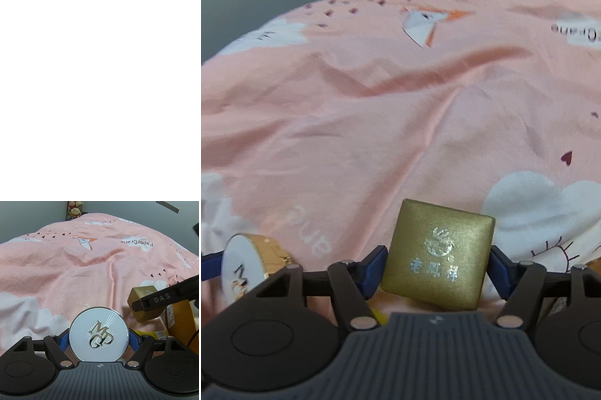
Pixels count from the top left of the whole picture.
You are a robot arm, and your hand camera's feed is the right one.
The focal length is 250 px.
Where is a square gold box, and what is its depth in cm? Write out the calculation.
Location: (437, 253)
Opposite edges: (427, 303), (449, 208)
Apparent size = √((449 - 427)² + (303 - 208)²) = 98 px
Real size ≈ 5.4 cm
Depth = focal length · real size / apparent size = 250 · 5.4 / 98 = 13.8 cm
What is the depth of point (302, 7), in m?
0.315
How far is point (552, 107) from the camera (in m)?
0.214
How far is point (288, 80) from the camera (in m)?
0.201
